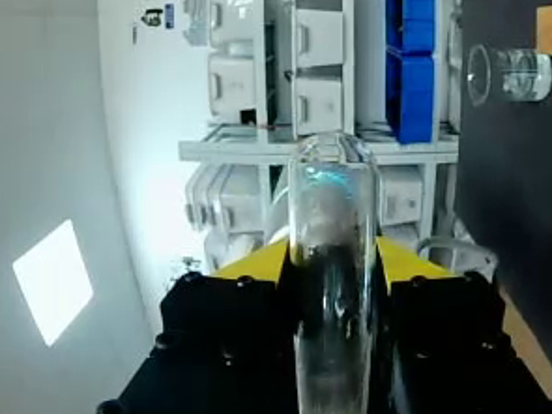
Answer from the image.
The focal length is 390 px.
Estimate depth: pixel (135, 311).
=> 3.174 metres
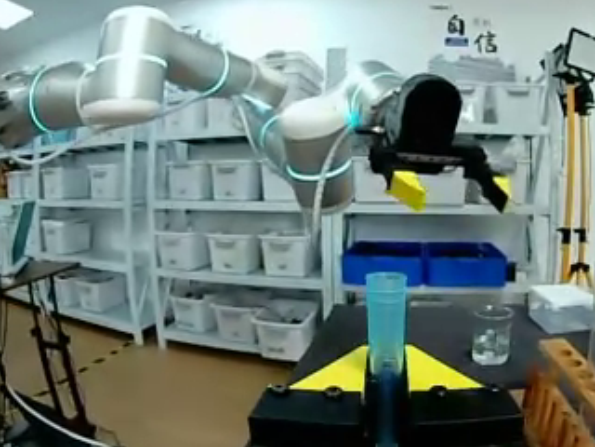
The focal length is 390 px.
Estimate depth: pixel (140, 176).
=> 2.582 metres
